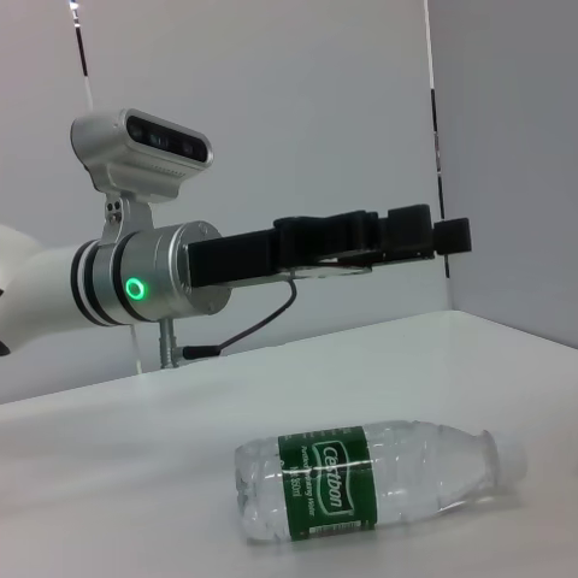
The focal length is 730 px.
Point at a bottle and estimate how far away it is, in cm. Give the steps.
Position in the image: (340, 481)
Opposite edges: (238, 495), (524, 455)
Apparent span = sqrt((524 - 238)**2 + (495 - 455)**2) = 289 px
True span ~ 17.5 cm
Depth = focal length * true span / apparent span = 730 * 17.5 / 289 = 44.2 cm
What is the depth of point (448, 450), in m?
0.45
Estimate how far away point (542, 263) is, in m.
0.76
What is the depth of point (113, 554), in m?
0.46
